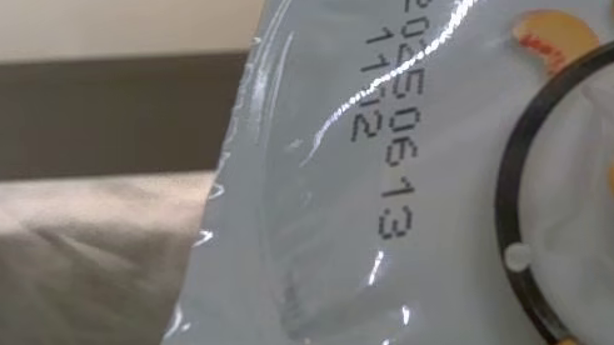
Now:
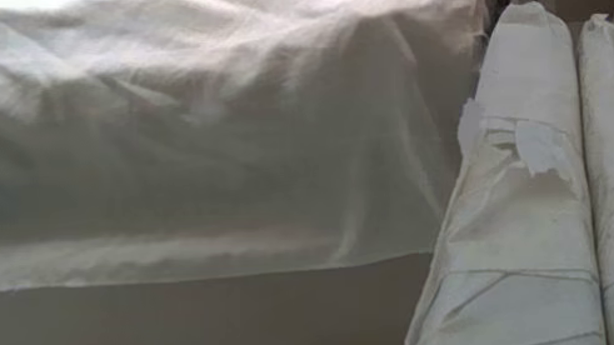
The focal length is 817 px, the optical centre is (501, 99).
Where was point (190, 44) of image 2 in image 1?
[153, 194]
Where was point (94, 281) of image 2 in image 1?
out of view
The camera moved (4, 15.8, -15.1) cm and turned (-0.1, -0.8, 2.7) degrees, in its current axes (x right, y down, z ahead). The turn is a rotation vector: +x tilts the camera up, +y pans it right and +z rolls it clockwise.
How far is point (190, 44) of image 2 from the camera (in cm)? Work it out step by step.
Match in image 1: (153, 194)
Lens distortion: small
Corrected for the turn = (153, 194) rotated by (0.1, 0.8, -2.7) degrees = (171, 208)
Shift in y = 208 - 44 = 164 px
Pixels from centre = 208 - 99 = 109 px
Depth = (focal length * move down - pixels from centre * move ahead) / shift = (817 * 15.8 - 109 * (-15.1)) / 164 = (12908.6 - (-1645.9)) / 164 = 14554.5 / 164 = 88.7 cm
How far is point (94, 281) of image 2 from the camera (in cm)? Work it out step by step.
Match in image 1: out of view, so can't triangulate
Depth by eye ~ 91.0 cm
